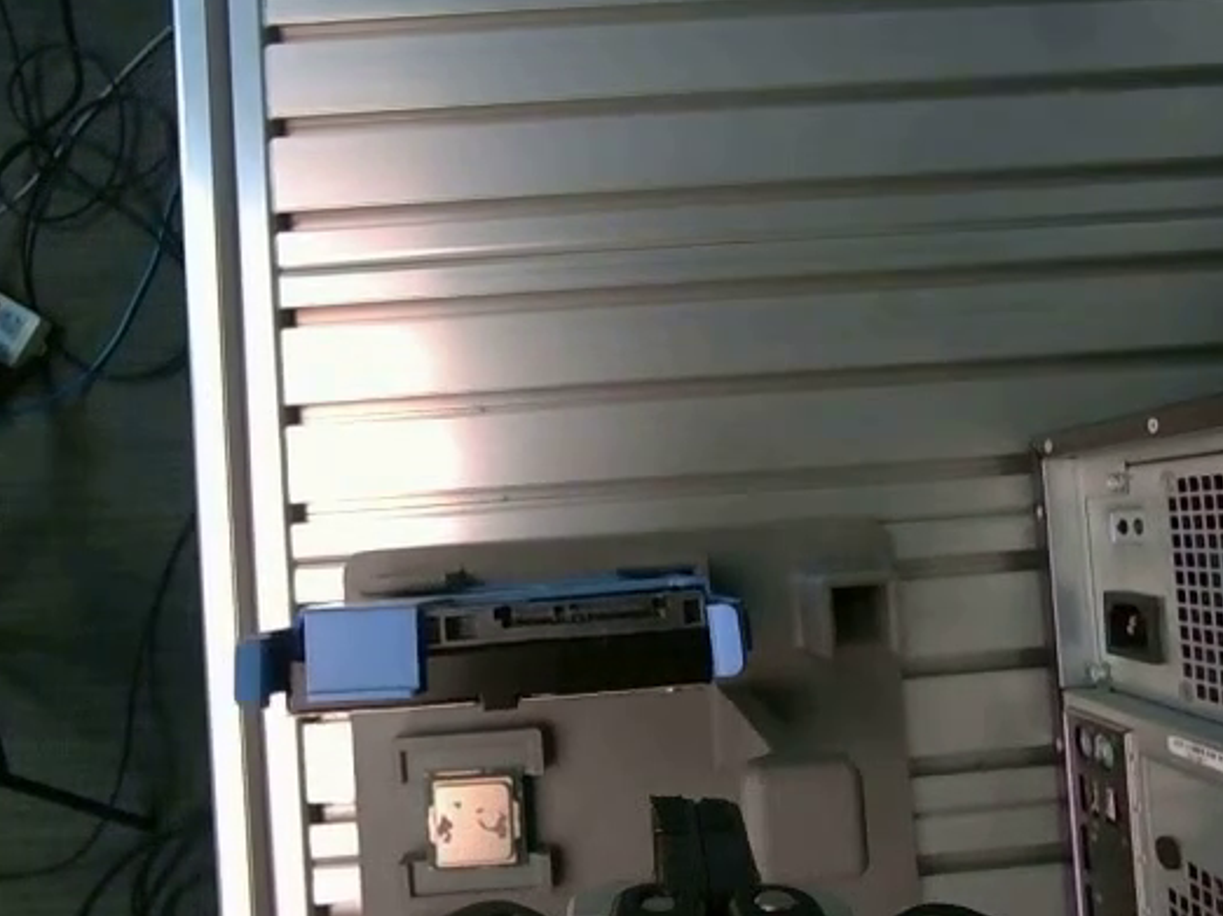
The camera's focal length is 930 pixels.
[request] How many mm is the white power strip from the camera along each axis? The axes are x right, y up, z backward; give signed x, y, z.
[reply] (-797, 198, -1174)
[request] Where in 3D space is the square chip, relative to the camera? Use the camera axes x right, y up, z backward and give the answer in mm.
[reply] (-60, -121, -348)
